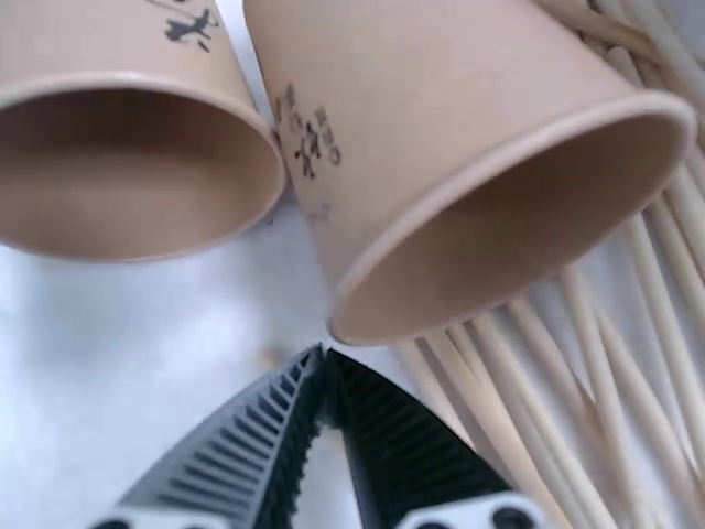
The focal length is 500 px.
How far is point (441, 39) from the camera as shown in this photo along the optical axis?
0.260 ft

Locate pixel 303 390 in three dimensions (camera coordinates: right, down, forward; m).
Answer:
(-0.011, 0.028, 0.109)

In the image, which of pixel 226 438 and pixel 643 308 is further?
pixel 643 308

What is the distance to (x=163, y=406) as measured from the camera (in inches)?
5.65

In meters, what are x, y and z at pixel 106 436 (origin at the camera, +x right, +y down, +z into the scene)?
(-0.071, 0.050, 0.144)

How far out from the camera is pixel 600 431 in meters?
0.125

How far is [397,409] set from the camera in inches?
3.99

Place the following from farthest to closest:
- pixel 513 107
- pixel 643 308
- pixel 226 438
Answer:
1. pixel 643 308
2. pixel 226 438
3. pixel 513 107

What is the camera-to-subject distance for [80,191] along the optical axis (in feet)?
0.454

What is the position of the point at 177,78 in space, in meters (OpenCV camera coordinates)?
(-0.031, -0.032, 0.088)

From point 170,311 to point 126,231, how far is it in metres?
0.026

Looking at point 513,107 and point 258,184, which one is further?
point 258,184

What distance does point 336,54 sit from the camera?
0.291 feet

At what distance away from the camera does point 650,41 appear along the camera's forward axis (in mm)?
135

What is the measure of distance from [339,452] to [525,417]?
0.162ft

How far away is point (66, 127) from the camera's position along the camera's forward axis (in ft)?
0.459

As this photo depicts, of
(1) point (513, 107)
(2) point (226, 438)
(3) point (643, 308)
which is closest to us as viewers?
(1) point (513, 107)

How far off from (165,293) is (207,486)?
0.266 ft

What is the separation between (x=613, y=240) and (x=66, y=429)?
0.538 feet

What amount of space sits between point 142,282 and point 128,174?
0.033 m

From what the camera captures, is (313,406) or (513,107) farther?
(313,406)

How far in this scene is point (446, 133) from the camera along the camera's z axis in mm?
71

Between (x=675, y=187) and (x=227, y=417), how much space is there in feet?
0.413
